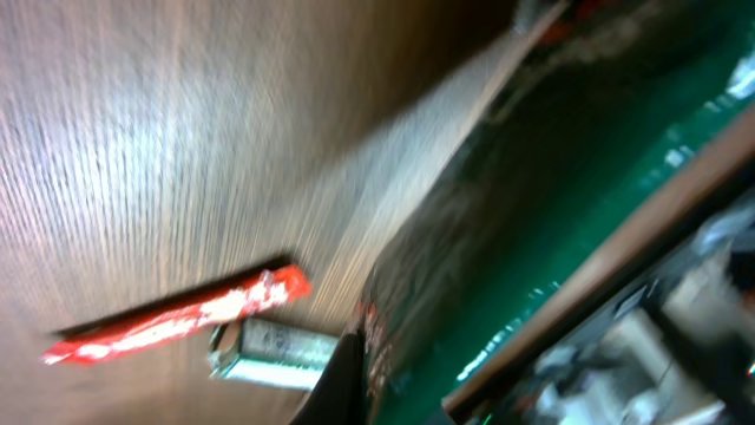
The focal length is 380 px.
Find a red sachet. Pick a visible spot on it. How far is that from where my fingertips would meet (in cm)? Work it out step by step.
Where the fingertips would meet: at (373, 351), depth ≈ 9.5 cm
Red sachet: at (224, 305), depth ≈ 22.5 cm
Forward = object depth − fingertip depth = 22.5 − 9.5 = 13.0 cm
Right of the fingertips ≈ -8.8 cm
Down from the fingertips ≈ 2.1 cm
Total distance = √(forward² + right² + down²) = √(13.0² + (-8.8)² + 2.1²) = 15.8 cm
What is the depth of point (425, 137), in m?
0.188
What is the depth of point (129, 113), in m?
0.145
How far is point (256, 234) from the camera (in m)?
0.205
